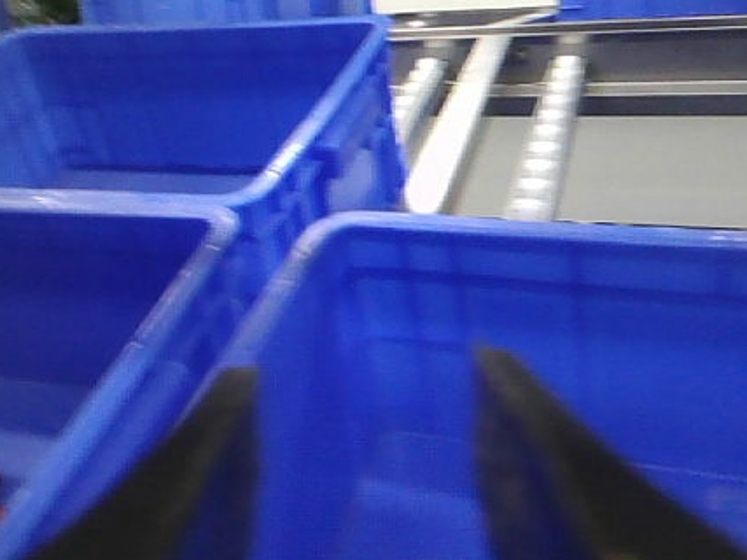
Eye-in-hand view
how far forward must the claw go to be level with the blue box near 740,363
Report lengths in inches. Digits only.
10.8

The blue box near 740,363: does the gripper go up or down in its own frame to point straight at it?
down

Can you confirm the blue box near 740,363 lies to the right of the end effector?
Yep.

